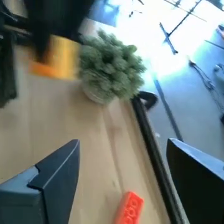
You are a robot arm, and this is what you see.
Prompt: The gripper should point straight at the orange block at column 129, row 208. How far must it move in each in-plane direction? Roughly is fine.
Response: right by 3cm and down by 22cm

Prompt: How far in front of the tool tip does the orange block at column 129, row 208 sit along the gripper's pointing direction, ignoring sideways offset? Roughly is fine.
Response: roughly 17cm

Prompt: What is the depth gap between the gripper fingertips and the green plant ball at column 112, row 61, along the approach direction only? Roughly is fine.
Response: roughly 28cm

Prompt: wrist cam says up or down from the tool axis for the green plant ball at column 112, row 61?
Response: up

